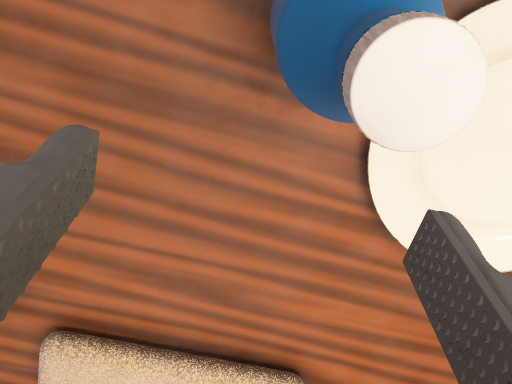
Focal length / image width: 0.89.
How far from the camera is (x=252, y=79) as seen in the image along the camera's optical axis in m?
0.383

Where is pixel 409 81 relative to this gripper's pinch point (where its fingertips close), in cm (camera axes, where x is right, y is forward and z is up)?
(5.4, 1.8, 4.3)

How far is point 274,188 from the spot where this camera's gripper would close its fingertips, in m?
0.285

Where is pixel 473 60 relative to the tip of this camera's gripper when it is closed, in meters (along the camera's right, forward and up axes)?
(0.075, 0.015, 0.049)

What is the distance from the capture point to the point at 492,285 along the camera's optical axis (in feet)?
0.370

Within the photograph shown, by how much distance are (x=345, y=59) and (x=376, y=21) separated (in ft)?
0.075

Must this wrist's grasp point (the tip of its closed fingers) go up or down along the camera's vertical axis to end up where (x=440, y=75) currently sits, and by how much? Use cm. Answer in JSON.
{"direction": "up", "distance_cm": 4.5}

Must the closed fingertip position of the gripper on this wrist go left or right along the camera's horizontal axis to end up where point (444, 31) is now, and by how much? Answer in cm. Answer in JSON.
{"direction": "right", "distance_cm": 6.3}

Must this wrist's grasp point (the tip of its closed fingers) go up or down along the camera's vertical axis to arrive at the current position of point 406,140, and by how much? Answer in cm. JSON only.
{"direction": "up", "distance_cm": 2.3}

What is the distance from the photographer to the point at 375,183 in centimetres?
40.8

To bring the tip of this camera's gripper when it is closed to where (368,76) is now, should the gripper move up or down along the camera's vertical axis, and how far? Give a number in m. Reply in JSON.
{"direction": "up", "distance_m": 0.044}

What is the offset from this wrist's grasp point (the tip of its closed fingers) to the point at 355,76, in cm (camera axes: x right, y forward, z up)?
(3.4, 1.7, 4.4)

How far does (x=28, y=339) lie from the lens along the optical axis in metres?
0.518

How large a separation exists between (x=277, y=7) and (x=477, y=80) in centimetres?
15.8

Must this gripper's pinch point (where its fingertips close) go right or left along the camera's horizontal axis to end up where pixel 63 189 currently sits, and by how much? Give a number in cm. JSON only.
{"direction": "left", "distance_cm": 4.9}

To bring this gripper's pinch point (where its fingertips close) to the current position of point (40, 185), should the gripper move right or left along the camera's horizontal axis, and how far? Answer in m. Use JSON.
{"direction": "left", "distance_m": 0.050}

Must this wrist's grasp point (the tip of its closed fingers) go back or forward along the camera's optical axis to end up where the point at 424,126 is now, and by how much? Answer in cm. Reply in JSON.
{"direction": "forward", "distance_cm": 2.6}

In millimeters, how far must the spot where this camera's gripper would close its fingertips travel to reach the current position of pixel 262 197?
288

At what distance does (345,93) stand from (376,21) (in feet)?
0.115

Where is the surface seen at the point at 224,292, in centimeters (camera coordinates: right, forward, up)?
(-3.4, 48.7, -10.8)
